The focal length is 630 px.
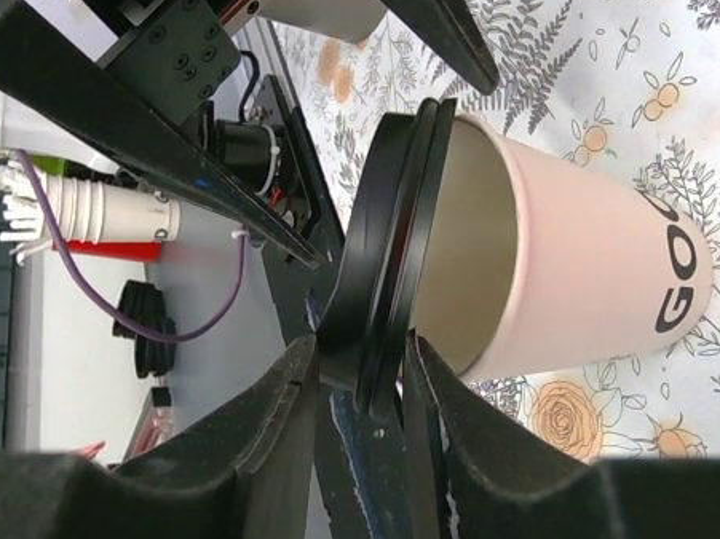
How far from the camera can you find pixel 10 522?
0.032 metres

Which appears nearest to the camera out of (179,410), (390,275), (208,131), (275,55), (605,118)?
(390,275)

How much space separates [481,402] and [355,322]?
0.173 ft

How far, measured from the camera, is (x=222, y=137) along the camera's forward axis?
54.6 cm

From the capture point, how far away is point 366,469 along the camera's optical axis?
424mm

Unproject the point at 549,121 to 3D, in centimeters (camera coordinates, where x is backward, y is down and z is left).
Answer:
(-30.1, -7.1, -9.2)

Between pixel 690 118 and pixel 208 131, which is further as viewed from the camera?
pixel 208 131

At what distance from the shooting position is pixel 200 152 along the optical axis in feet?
0.623

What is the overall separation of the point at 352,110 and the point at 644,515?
46.3 cm

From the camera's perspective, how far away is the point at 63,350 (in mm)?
2428

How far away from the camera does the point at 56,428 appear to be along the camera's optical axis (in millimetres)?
2240

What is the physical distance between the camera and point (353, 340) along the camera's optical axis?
15.0 cm

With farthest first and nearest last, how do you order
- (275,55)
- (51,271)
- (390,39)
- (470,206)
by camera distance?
(51,271)
(275,55)
(390,39)
(470,206)

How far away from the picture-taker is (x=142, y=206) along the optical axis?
88.8cm

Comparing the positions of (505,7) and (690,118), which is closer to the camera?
(690,118)

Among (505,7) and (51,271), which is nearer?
(505,7)

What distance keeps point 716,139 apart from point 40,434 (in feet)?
7.954

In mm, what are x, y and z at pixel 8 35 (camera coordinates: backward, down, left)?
(-145, -54, 81)

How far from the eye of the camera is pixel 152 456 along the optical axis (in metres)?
0.079

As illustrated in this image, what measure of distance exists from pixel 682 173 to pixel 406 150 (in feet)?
0.471

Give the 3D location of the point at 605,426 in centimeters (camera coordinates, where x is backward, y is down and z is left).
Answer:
(-26.2, 6.6, -10.3)

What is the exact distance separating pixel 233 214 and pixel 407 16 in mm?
96

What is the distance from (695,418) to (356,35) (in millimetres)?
350
